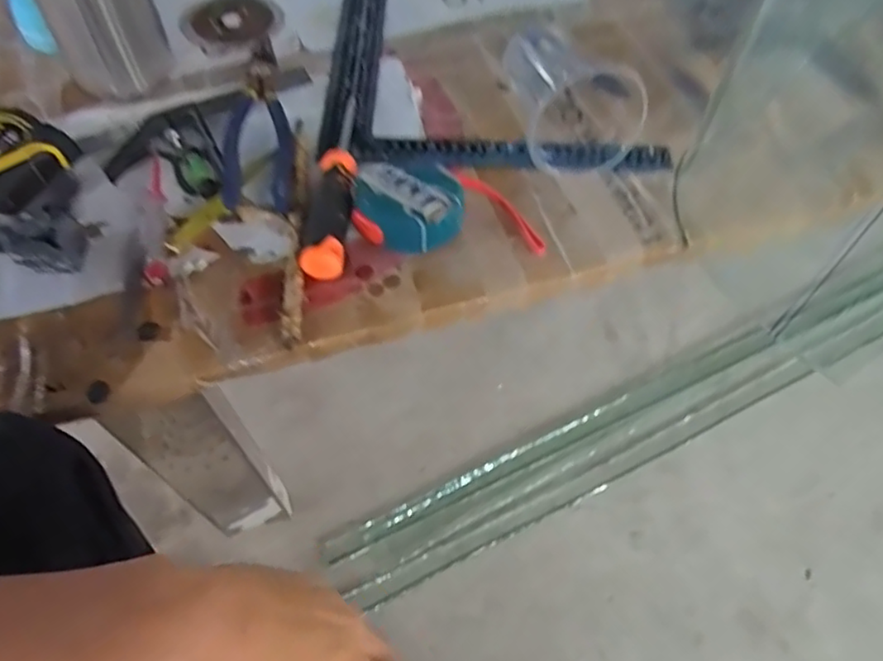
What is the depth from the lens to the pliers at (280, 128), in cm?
50.2
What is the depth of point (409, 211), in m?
0.440
